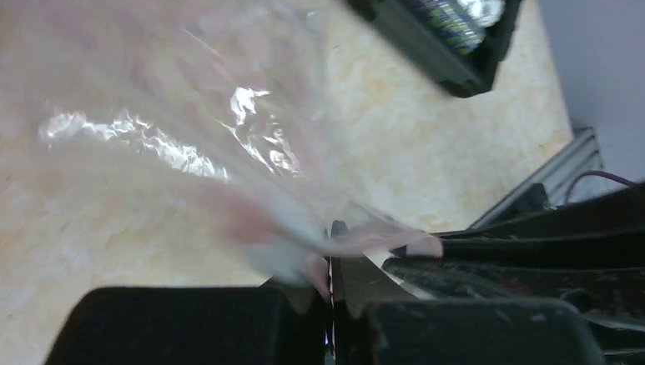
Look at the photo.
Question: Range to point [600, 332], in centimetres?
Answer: Point [600, 332] has a depth from the camera of 12.7 cm.

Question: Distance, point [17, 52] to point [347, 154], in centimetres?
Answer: The distance separating point [17, 52] and point [347, 154] is roughly 26.9 cm.

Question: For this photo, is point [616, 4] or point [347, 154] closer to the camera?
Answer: Comparing how far point [616, 4] and point [347, 154] are from the camera, the nearer is point [347, 154].

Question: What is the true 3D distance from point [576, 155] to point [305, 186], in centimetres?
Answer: The real-world distance between point [576, 155] and point [305, 186] is approximately 53.8 cm.

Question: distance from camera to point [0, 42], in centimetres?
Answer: The camera sees point [0, 42] at a depth of 23.7 cm.

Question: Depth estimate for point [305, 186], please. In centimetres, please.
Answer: The range from the camera to point [305, 186] is 34.6 cm.

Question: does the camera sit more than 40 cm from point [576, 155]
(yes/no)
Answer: yes

